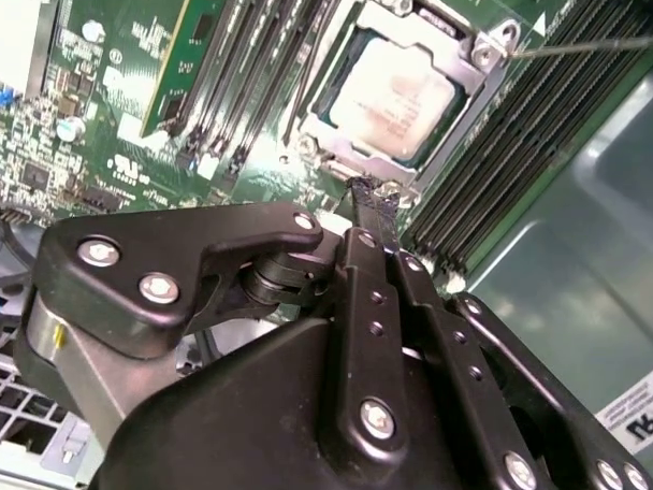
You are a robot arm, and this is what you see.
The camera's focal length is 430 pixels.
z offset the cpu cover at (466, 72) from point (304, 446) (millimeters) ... 112
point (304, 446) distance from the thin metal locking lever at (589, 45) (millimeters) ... 193
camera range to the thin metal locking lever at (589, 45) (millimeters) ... 173
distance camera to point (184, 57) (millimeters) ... 158
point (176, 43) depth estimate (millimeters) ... 147
